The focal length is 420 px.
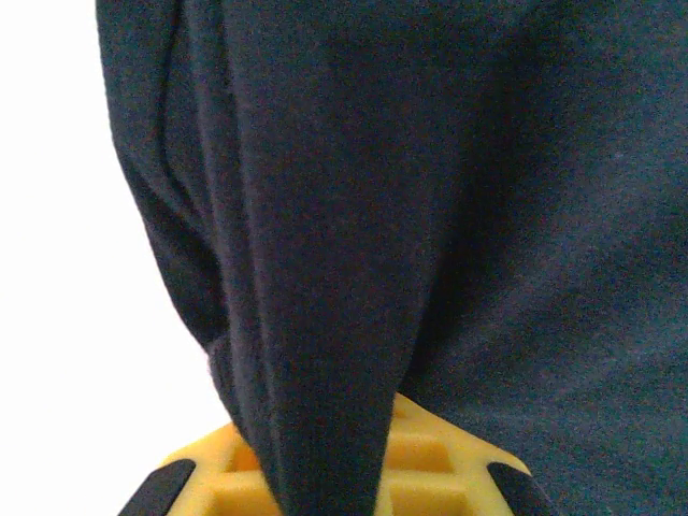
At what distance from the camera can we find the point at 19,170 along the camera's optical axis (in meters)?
0.100

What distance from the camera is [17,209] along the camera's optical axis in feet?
0.336

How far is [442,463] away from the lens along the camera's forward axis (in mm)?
67

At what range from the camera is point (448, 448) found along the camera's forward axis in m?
0.068

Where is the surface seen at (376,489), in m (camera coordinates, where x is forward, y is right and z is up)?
(0.057, 0.005, -0.031)

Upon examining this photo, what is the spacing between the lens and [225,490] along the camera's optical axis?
2.32 inches

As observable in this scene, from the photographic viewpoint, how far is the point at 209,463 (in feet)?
0.208

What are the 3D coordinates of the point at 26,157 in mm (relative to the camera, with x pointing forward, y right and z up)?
(100, -74, 25)

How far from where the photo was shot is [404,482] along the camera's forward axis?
60 mm

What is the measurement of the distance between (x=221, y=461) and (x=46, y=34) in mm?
99

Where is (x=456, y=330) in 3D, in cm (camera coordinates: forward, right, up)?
(10.1, 2.9, -1.7)

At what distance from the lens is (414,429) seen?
0.074 m

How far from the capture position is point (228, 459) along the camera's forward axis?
0.212 ft

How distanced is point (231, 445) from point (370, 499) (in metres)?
0.025
